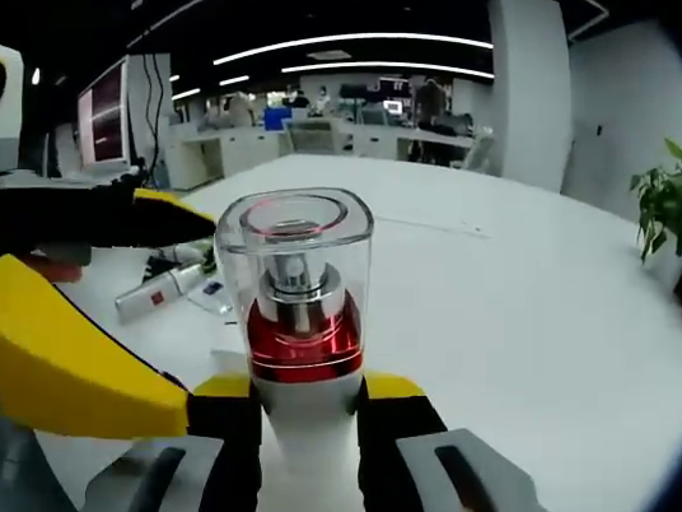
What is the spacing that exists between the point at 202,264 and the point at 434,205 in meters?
0.47

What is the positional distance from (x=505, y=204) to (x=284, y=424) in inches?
28.71

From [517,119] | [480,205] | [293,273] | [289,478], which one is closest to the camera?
[293,273]

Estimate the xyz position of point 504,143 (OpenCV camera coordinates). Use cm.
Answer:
(166.9, -110.4, 217.2)

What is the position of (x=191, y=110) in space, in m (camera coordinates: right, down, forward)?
(-3.129, -3.179, 4.535)

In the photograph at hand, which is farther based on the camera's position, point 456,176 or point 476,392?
point 456,176

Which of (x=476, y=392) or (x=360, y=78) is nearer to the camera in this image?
(x=476, y=392)

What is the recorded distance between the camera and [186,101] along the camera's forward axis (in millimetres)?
4379

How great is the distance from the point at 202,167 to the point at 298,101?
10.108ft

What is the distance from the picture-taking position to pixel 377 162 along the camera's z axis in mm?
965

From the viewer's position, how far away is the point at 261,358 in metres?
0.08

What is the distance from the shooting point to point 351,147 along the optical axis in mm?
2298

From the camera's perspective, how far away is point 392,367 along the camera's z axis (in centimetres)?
21.7

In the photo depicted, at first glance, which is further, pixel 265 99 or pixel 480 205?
pixel 265 99

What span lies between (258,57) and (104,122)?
19.484 feet

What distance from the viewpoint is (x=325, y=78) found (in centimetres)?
510.4

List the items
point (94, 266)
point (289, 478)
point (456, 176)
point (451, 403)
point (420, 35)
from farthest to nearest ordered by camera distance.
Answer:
point (420, 35) > point (456, 176) > point (94, 266) > point (451, 403) > point (289, 478)

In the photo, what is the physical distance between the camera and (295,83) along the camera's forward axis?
510.8cm

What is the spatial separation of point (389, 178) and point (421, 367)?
63.5 centimetres

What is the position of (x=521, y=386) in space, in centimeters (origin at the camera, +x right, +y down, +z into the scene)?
(16.8, 11.7, 18.5)

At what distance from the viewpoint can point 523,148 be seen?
6.793 feet

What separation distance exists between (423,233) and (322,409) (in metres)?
0.40

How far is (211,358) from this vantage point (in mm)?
215
